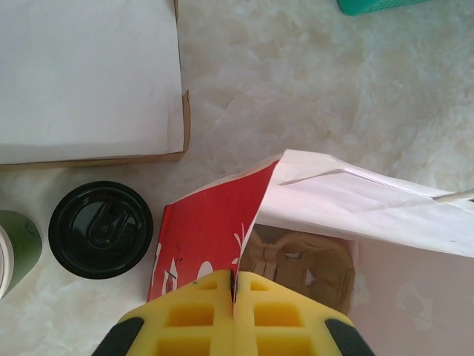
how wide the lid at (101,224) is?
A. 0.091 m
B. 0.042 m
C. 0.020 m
A
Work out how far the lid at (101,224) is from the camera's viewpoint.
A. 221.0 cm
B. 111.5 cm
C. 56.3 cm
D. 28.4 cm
D
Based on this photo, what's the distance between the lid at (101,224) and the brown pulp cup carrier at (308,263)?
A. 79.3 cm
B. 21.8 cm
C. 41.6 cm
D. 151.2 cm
B
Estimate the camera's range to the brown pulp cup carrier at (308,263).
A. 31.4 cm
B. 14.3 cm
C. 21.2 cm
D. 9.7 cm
A
